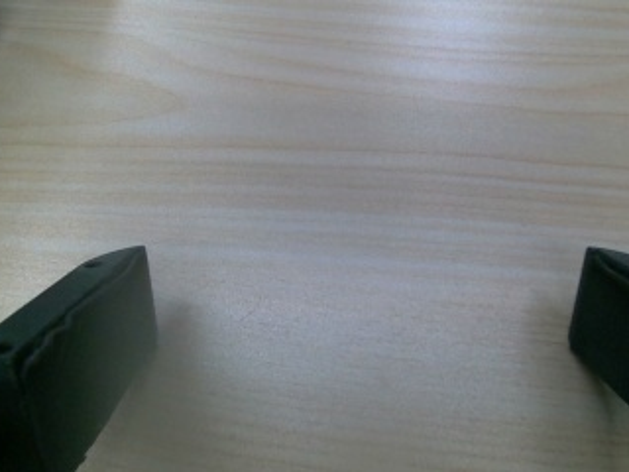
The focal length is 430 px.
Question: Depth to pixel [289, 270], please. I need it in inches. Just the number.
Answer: 4.1

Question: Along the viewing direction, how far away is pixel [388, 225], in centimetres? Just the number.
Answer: 11.0

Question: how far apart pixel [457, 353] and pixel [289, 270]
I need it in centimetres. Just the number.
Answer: 4.3

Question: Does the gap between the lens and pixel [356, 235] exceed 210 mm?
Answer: no

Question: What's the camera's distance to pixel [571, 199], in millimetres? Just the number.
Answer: 113

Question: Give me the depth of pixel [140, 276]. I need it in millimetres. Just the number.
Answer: 79

